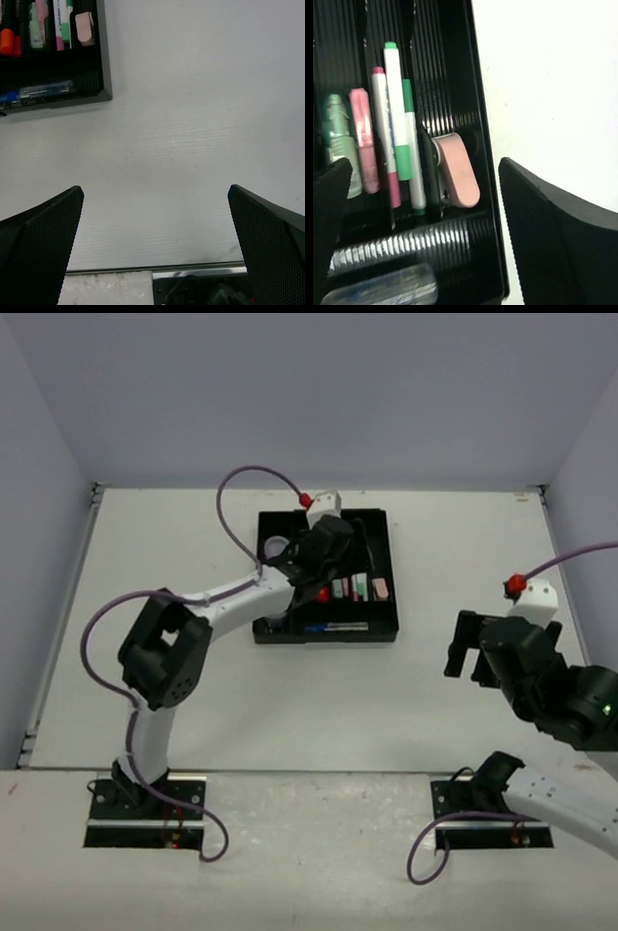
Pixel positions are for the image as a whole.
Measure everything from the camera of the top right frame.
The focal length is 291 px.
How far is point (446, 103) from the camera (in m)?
0.285
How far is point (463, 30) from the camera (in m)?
0.260
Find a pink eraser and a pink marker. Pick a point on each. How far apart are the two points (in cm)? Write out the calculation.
Pink eraser: at (459, 171), depth ≈ 24.7 cm
Pink marker: at (363, 149), depth ≈ 23.1 cm
Gap in the image plane ≈ 8.0 cm
Depth gap = 24.7 - 23.1 = 1.6 cm
Straight-line distance = √(gap in the image plane² + depth gap²) = √(8.0² + 1.6²) = 8.2 cm
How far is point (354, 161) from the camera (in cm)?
23.1
